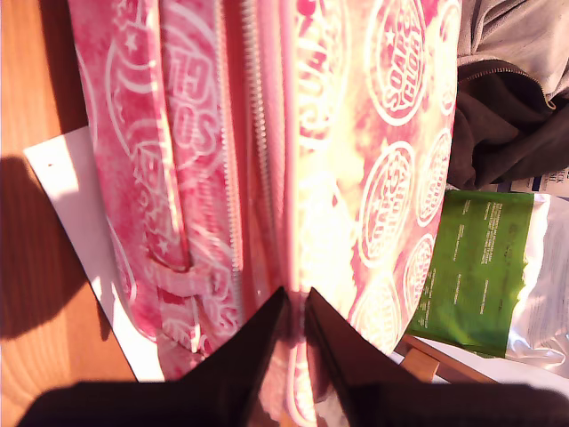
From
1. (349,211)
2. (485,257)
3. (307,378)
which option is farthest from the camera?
(485,257)

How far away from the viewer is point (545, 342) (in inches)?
15.66

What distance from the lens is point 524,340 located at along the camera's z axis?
1.315ft

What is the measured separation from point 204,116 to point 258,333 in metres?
0.061

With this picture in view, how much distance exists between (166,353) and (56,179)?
8.1 centimetres

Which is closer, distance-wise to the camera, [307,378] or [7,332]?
[307,378]

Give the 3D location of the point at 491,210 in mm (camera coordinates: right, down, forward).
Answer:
(210, -6, 422)

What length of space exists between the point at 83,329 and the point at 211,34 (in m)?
0.139

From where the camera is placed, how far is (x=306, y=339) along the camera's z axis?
117 millimetres

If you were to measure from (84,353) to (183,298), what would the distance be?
0.070 meters

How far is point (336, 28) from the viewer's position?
12.0 cm

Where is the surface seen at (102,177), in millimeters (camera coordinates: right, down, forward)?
(-68, -14, 145)

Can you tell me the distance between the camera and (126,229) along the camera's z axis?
14.8cm

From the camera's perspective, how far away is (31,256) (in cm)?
15.4

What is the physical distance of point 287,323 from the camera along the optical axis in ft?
0.383

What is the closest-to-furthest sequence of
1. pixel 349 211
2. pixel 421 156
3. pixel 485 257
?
pixel 349 211 < pixel 421 156 < pixel 485 257

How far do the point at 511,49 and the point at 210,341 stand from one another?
41.0 cm

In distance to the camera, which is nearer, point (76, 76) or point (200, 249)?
point (200, 249)

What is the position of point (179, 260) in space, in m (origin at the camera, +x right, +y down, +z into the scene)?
(-0.038, 0.015, 0.138)

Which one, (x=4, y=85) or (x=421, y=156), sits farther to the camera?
(x=421, y=156)

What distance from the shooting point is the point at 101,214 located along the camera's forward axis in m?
0.174

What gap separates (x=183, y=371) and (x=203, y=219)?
69 millimetres

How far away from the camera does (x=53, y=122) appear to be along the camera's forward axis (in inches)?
6.02
